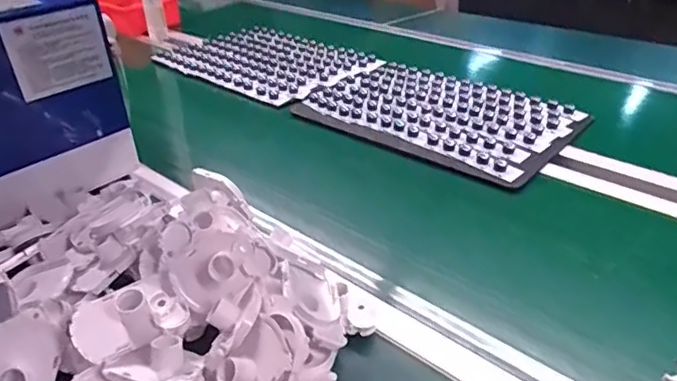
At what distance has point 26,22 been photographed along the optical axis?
0.599 meters

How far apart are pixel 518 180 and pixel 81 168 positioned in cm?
63.3

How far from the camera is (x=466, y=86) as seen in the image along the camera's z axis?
111.0 centimetres

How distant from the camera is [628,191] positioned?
0.822 metres

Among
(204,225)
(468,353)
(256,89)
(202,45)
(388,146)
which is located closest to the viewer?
(468,353)

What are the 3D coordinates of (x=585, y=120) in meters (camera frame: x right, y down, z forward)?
(0.451, -0.128, 0.974)

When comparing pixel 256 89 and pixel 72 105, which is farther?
pixel 256 89

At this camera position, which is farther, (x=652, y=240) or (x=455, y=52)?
(x=455, y=52)

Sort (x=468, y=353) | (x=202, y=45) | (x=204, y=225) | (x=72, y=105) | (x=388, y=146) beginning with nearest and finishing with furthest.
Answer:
1. (x=468, y=353)
2. (x=204, y=225)
3. (x=72, y=105)
4. (x=388, y=146)
5. (x=202, y=45)

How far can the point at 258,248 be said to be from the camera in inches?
21.58

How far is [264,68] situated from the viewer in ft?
3.944

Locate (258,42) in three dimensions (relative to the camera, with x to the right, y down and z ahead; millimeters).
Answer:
(-202, -375, 1349)

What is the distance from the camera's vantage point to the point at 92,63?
69.6 cm

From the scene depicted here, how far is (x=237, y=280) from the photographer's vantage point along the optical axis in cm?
54.0

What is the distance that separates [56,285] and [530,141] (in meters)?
0.736

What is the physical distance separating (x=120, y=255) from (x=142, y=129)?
1.491ft

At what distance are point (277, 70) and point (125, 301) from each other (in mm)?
790

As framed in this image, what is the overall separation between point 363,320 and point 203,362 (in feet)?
0.580

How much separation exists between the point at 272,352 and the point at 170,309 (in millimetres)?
107

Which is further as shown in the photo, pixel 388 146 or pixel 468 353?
pixel 388 146

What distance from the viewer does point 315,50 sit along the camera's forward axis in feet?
4.252

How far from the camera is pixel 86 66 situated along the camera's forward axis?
69.5 centimetres

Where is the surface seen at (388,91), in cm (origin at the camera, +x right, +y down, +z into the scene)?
(10.0, -20.0, 107.8)
